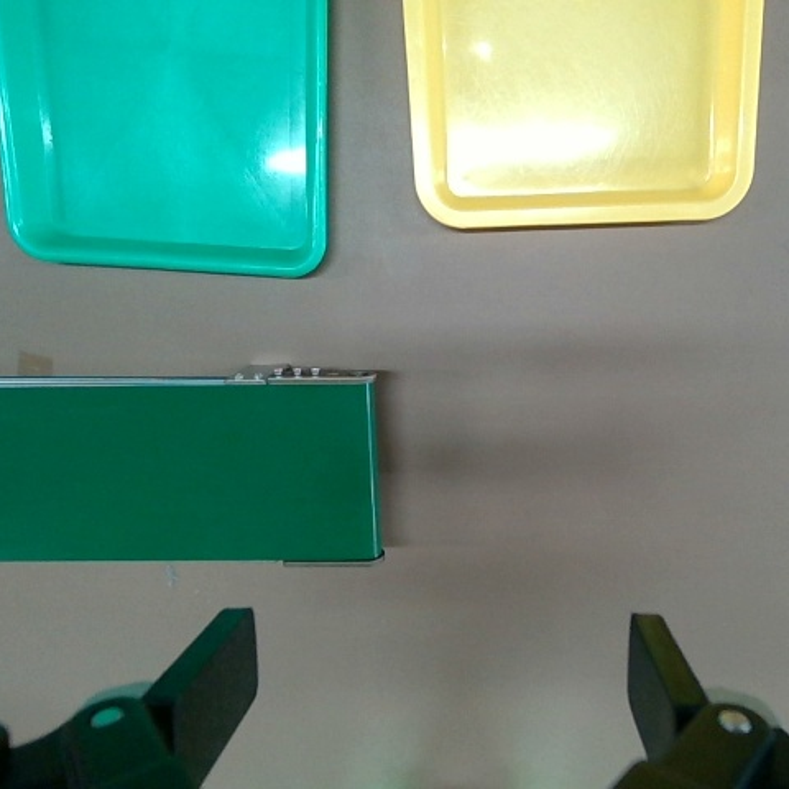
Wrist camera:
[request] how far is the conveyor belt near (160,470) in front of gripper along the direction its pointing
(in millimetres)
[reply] Still 341mm.
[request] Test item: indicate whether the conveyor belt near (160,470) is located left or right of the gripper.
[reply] I'd say left.
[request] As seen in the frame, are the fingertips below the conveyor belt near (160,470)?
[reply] Yes.
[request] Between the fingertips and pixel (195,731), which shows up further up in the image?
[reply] In the image, the fingertips appear further up.
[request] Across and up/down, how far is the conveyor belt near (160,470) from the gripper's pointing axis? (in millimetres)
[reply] Move the gripper 250mm left and 38mm down.
